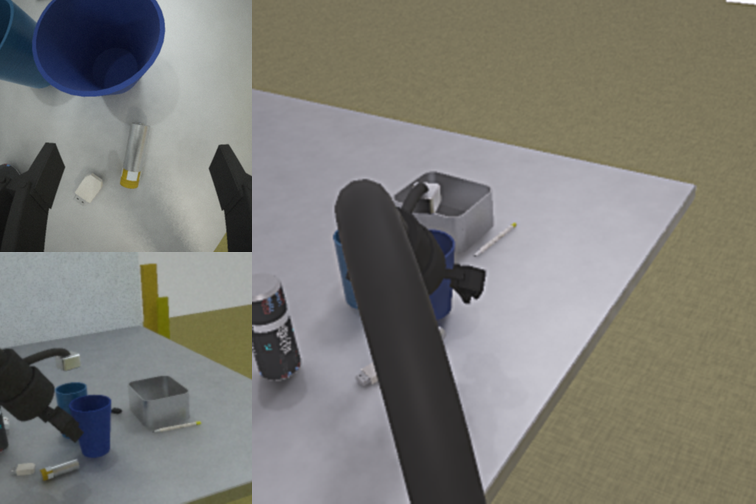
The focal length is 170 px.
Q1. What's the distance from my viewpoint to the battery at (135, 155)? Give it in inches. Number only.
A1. 6.9

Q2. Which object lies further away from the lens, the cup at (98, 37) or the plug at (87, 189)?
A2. plug

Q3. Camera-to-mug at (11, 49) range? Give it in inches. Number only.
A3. 4.0

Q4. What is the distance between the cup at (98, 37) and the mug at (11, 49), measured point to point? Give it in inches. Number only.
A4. 3.4

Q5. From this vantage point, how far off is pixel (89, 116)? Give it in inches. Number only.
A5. 7.7

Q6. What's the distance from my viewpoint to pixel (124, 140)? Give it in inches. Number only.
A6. 7.7

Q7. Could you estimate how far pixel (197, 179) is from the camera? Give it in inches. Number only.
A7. 7.6

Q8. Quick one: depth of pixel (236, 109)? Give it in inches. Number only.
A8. 7.3

